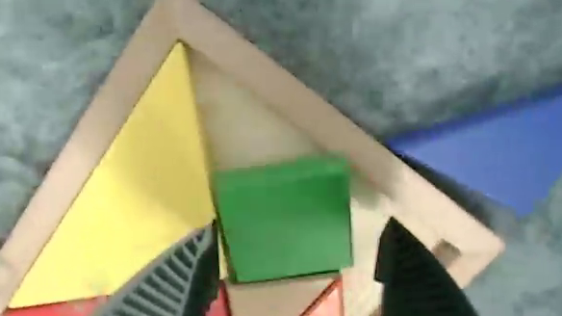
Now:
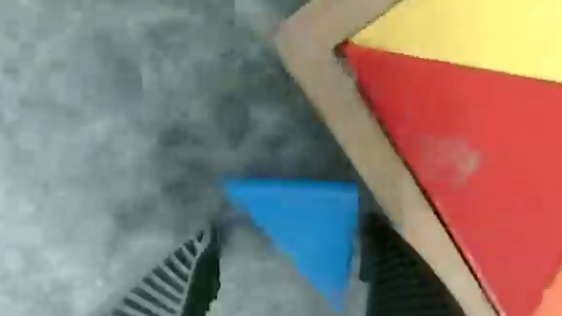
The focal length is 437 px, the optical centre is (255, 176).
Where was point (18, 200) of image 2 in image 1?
out of view
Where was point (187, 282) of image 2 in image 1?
on the gripper
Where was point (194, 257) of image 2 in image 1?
on the gripper
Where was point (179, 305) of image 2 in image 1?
on the gripper
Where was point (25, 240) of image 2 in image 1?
out of view
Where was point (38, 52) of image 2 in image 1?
out of view
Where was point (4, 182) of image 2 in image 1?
out of view
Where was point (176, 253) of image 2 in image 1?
on the gripper
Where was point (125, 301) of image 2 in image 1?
on the gripper
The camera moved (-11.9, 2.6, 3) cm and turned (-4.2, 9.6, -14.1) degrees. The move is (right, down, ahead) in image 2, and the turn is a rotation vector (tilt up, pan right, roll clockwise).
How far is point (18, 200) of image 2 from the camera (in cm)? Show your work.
Same point in image 1: out of view, so can't triangulate
Depth ≈ 11.7 cm
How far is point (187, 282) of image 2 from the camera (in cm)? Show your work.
Same point in image 1: it moves with the camera, so can't triangulate
Depth ≈ 9.9 cm
